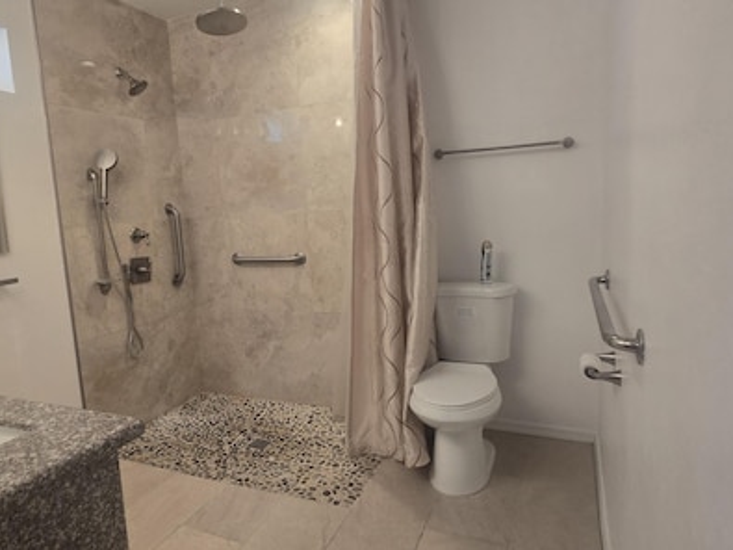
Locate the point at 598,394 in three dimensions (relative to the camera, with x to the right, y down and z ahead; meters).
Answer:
(1.06, 0.55, 2.20)

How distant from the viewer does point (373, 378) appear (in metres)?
2.02

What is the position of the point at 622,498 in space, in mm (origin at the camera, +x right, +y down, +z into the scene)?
(650, 572, 1221)

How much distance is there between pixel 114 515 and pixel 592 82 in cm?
225

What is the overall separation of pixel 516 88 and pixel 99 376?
97.1 inches

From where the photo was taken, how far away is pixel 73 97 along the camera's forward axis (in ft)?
6.96

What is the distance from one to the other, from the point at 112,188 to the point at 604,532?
102 inches

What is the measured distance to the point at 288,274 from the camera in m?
2.65

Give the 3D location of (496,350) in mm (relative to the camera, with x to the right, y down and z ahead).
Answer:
(588, 345, 2159)

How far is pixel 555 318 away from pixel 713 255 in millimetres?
1795

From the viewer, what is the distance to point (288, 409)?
8.91 feet

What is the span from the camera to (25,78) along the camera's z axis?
1.92 m

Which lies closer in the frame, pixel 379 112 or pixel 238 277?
pixel 379 112

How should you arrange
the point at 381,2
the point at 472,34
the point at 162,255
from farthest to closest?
the point at 162,255 > the point at 472,34 > the point at 381,2

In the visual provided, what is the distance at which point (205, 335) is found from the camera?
293cm

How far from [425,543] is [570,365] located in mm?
1096

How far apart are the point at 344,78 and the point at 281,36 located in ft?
1.44

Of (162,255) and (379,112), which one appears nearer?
(379,112)

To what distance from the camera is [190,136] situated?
2714 millimetres

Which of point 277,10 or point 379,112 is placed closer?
point 379,112

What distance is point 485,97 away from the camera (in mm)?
2200

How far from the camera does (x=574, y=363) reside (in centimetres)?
223

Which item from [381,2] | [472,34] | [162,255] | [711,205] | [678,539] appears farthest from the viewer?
[162,255]
